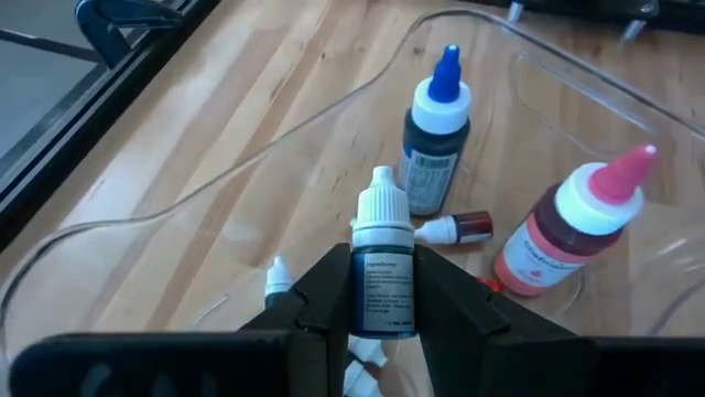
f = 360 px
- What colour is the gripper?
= The gripper is black.
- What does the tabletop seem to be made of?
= Wood
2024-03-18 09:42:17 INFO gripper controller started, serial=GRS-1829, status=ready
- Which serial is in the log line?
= The serial in the log line is GRS-1829.
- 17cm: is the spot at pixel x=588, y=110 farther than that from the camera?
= Yes.
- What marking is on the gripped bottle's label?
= Lines of small printed text
